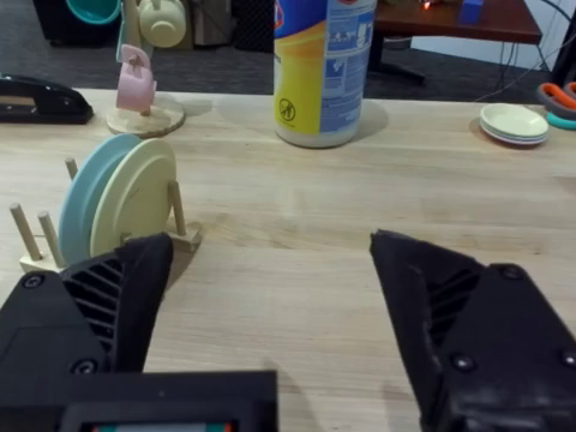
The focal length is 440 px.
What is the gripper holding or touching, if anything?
The gripper is open and isn't holding anything.
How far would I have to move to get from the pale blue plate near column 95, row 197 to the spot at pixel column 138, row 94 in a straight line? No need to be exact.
I get 234 millimeters.
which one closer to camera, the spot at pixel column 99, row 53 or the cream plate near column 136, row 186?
The cream plate near column 136, row 186, it seems.
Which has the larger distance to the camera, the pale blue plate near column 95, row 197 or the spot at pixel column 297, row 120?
Farther: the spot at pixel column 297, row 120
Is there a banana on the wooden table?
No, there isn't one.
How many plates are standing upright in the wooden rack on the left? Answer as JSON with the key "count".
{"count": 2}
